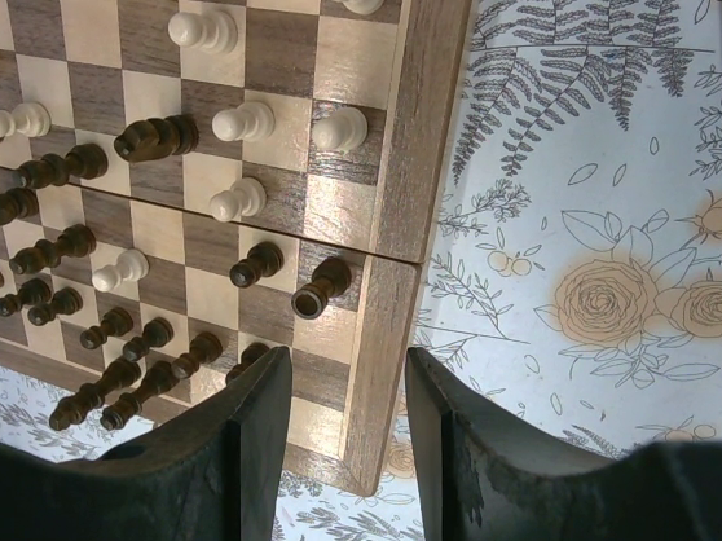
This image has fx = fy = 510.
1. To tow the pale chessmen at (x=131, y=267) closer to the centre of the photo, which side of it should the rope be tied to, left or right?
right
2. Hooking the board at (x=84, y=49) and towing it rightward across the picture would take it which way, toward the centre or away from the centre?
toward the centre
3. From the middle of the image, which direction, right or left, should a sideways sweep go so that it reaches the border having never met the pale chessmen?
right
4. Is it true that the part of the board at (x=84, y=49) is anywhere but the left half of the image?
no
